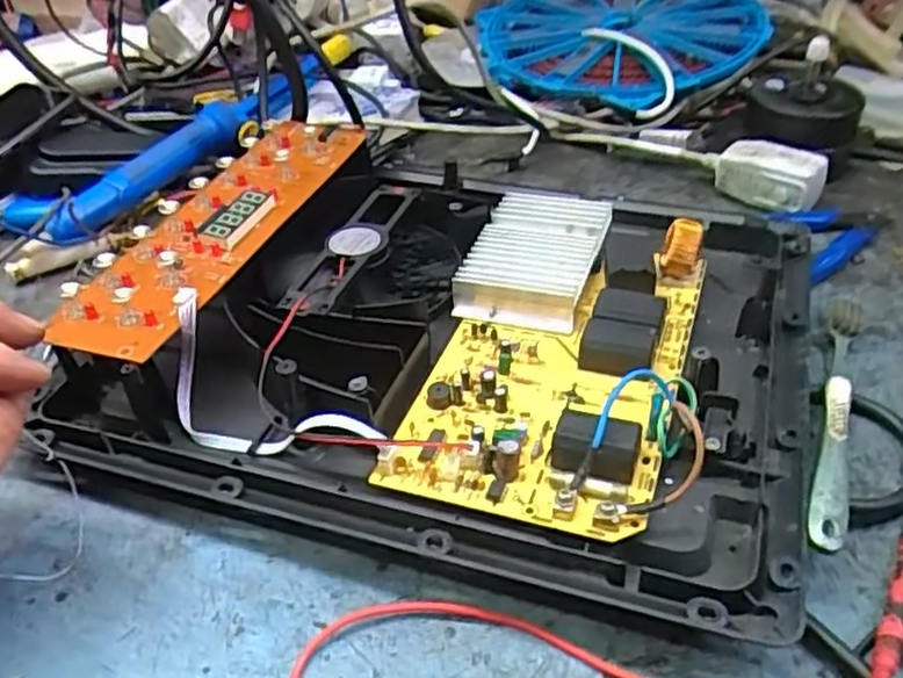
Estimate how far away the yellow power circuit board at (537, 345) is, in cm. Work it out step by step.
Opposite edges: (542, 192), (542, 528)
Actual size ≈ 17.5 cm
Size in the image = 528 - 192 = 336 px
Focal length ≈ 790 px
Depth = focal length × actual size / size in the image = 790 × 17.5 / 336 = 41.1 cm
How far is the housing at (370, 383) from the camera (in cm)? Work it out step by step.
Opposite edges: (49, 324), (805, 497)
Actual size ≈ 42.9 cm
Size in the image = √((805 - 49)² + (497 - 324)²) = 776 px
Depth = focal length × actual size / size in the image = 790 × 42.9 / 776 = 43.7 cm
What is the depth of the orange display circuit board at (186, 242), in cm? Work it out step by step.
Opposite edges: (81, 352), (321, 126)
Actual size ≈ 19.2 cm
Size in the image = √((321 - 81)² + (352 - 126)²) = 330 px
Depth = focal length × actual size / size in the image = 790 × 19.2 / 330 = 46.0 cm
